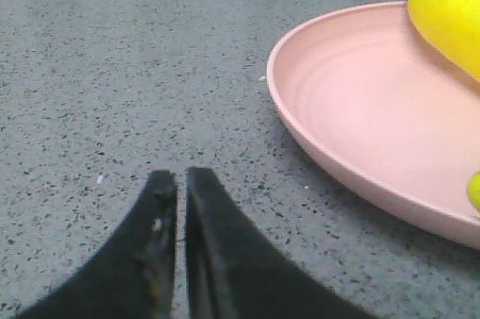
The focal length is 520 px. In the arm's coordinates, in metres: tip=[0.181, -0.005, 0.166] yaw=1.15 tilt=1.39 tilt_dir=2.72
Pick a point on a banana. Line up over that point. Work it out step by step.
Banana: at (465, 18)
Going straight down, the gripper lands: below the image
Gap right in the image ≈ 0.143 m
Gap up in the image ≈ 0.157 m
Image right, in the arm's axes = (cos(yaw), sin(yaw)) = (cos(1.15), sin(1.15)) = (0.408, 0.913)
Image up, in the arm's axes = (-sin(yaw), cos(yaw)) = (-0.913, 0.408)
Move = gap right × image right + gap up × image up = 0.143 × (0.408, 0.913) + 0.157 × (-0.913, 0.408) = (-0.085, 0.195) m
Target = tip + move = (0.181, -0.005) + (-0.085, 0.195) = (0.096, 0.190) m
Length of the move = √((-0.085)² + 0.195²) = 0.213 m
Lined up to begin with (within 0.02 m)? 0.213 ≥ 0.02, so no
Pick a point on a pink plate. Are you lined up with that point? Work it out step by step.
Pink plate: at (386, 115)
Going straight down, the gripper lands: below the image
Gap right in the image ≈ 0.105 m
Gap up in the image ≈ 0.132 m
Image right, in the arm's axes = (cos(yaw), sin(yaw)) = (cos(1.15), sin(1.15)) = (0.408, 0.913)
Image up, in the arm's axes = (-sin(yaw), cos(yaw)) = (-0.913, 0.408)
Move = gap right × image right + gap up × image up = 0.105 × (0.408, 0.913) + 0.132 × (-0.913, 0.408) = (-0.078, 0.150) m
Target = tip + move = (0.181, -0.005) + (-0.078, 0.150) = (0.103, 0.145) m
Length of the move = √((-0.078)² + 0.150²) = 0.169 m
Lined up (within 0.02 m)? 0.169 ≥ 0.02, so no
